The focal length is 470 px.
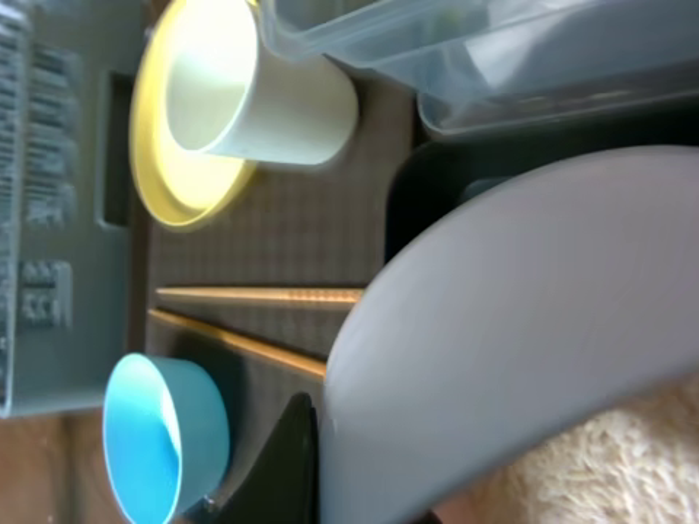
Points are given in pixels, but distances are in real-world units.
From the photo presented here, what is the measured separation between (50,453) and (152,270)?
1.142 feet

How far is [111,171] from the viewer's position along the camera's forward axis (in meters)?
0.428

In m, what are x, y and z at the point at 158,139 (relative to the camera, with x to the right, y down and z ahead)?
(-0.166, -0.107, 0.398)

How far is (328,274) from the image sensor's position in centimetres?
27.4

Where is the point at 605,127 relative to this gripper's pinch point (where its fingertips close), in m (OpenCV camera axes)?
(0.095, -0.082, 0.075)

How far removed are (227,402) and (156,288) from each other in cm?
13.4

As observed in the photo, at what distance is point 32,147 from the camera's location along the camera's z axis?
0.382 metres

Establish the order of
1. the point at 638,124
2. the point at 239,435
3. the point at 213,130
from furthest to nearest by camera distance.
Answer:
the point at 239,435 → the point at 213,130 → the point at 638,124

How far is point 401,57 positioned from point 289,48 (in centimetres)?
3.7

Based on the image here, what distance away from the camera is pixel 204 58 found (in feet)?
0.779

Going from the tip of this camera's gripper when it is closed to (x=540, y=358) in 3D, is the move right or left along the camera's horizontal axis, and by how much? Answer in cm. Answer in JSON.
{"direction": "right", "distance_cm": 2.9}

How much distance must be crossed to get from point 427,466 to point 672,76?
17.6 cm

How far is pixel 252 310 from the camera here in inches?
12.47

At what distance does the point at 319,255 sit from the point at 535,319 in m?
0.221

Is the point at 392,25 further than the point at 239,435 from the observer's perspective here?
No

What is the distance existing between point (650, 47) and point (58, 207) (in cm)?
42.5

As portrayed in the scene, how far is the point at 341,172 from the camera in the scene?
0.271 metres

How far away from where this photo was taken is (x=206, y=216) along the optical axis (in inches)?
13.31

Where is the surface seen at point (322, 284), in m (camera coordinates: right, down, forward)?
(-0.016, 0.013, 0.277)

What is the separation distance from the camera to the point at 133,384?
361mm

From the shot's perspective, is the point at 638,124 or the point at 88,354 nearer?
the point at 638,124

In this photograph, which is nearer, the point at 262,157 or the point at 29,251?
the point at 262,157

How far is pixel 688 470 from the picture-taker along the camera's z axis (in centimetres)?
16.3

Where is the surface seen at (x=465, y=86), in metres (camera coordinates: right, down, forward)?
(0.050, -0.077, 0.209)

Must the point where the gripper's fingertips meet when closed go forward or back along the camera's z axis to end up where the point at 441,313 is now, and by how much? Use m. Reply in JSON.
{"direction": "back", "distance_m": 0.023}

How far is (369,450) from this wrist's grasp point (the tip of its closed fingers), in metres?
0.029

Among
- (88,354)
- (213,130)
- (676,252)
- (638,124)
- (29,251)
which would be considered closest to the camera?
(676,252)
